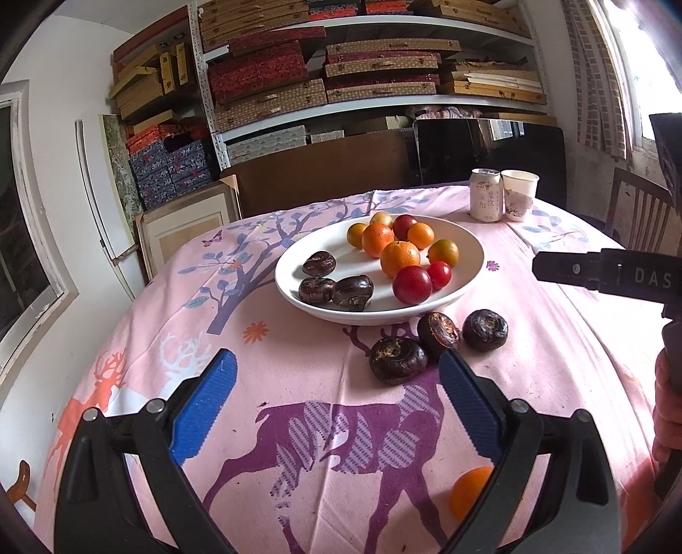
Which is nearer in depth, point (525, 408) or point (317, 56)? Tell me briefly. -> Looks like point (525, 408).
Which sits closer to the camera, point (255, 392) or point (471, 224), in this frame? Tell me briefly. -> Going with point (255, 392).
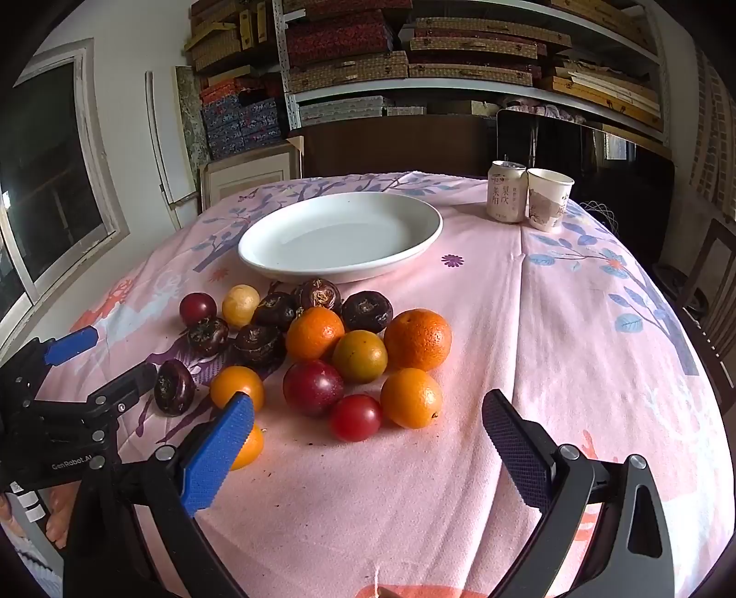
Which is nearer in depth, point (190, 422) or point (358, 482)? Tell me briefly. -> Looks like point (358, 482).
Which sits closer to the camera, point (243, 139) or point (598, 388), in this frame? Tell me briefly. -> Going with point (598, 388).
